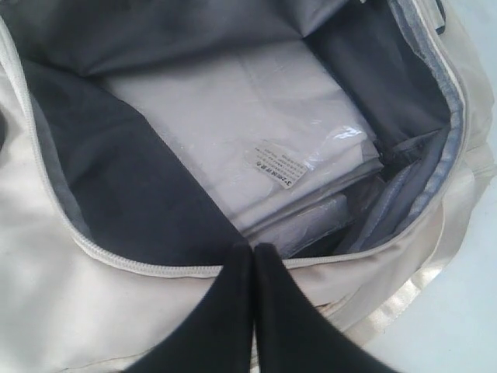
From one end to the other, the white paper label at (268, 157) is roughly 4.7 centimetres.
In this image, the depth of the white paper label at (268, 157) is roughly 33.4 centimetres.
